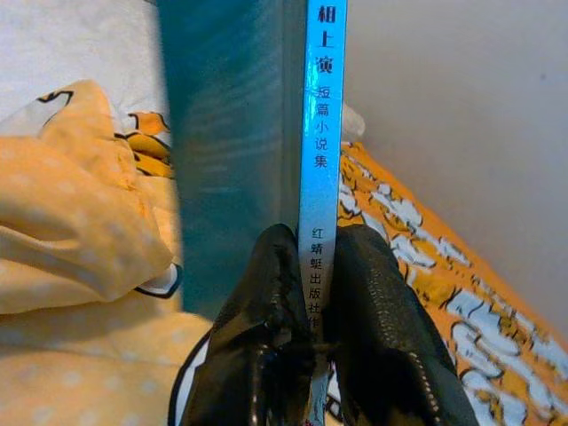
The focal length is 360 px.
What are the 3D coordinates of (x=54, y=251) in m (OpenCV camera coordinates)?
(-0.151, 0.028, 0.239)

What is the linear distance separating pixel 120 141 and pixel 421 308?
15.61 inches

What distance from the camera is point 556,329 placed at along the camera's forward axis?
0.968 meters

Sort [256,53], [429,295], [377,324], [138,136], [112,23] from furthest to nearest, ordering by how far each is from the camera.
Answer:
[112,23], [429,295], [138,136], [256,53], [377,324]

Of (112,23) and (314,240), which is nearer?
(314,240)

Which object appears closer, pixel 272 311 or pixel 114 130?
pixel 272 311

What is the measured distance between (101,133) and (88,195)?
0.156 metres

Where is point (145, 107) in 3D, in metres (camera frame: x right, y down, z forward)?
(-0.241, -0.179, 0.632)

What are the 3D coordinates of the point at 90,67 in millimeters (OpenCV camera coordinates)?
(-338, -250, 632)

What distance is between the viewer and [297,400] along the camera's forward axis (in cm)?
6.5

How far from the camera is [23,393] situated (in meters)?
0.225

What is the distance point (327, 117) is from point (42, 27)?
0.783 metres

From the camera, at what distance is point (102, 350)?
268 millimetres

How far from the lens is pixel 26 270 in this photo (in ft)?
0.764

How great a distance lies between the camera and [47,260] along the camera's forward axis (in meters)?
0.240

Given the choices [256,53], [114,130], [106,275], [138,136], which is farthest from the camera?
[138,136]

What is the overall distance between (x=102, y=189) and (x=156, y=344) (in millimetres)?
132

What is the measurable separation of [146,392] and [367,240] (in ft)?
0.835

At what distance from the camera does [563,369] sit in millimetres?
784

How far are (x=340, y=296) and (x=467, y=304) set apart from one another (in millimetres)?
766

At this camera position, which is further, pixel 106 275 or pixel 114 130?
pixel 114 130

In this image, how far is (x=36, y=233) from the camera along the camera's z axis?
0.235 metres

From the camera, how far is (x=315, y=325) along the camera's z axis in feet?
0.260
